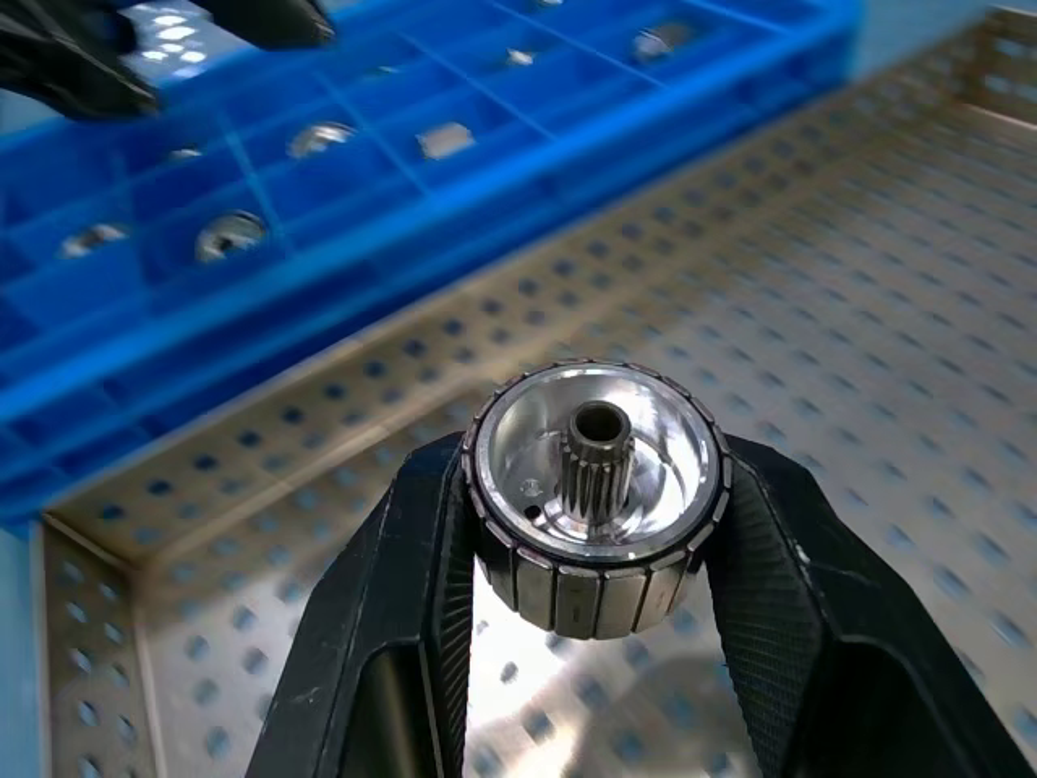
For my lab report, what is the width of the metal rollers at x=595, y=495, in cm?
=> 3.2 centimeters
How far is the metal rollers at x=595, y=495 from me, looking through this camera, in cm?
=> 8.0 centimeters
